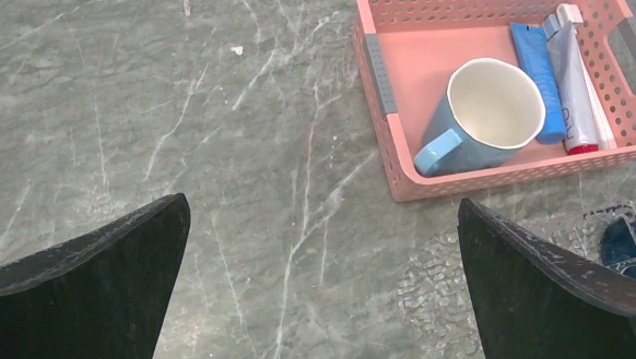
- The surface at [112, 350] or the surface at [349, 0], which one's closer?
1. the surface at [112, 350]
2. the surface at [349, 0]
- 1.
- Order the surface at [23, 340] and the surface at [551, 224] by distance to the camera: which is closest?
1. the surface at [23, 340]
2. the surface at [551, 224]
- 1.
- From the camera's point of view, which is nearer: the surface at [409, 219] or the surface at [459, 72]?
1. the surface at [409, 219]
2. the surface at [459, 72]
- 2.
